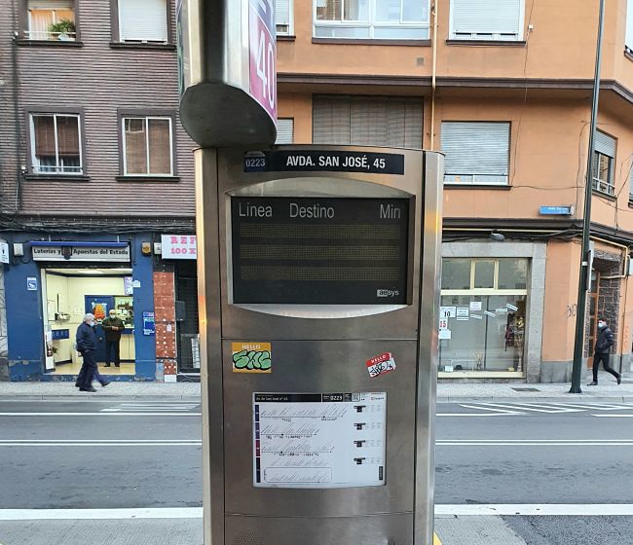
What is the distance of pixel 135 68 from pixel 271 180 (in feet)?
36.9

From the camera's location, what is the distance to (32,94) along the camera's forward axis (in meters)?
10.9

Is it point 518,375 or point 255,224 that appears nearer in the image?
point 255,224

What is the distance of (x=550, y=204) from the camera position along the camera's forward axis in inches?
450

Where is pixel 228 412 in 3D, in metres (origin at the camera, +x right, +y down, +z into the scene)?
(-0.37, 0.58, 1.80)

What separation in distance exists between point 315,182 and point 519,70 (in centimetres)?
1165

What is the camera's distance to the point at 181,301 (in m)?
11.3

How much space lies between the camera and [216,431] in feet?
5.96

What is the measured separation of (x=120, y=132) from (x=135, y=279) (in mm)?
3775

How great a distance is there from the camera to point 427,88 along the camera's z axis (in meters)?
11.1

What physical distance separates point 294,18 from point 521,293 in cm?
938

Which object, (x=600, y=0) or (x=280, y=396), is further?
(x=600, y=0)

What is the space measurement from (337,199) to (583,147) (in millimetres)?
12223

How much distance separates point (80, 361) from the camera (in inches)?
487

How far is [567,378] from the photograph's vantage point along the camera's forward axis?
11688 mm

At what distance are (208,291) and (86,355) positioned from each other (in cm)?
968

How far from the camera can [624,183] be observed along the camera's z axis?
42.5 feet

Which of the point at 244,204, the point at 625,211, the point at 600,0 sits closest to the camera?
the point at 244,204

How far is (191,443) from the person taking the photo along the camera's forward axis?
20.4 feet

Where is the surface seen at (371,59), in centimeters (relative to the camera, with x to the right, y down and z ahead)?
(140, -541, 1100)

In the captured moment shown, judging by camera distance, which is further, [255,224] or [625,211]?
[625,211]

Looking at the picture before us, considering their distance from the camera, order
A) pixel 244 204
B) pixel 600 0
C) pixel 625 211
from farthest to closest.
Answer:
pixel 625 211, pixel 600 0, pixel 244 204

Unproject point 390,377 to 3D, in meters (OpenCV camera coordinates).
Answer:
(0.31, 0.43, 1.79)
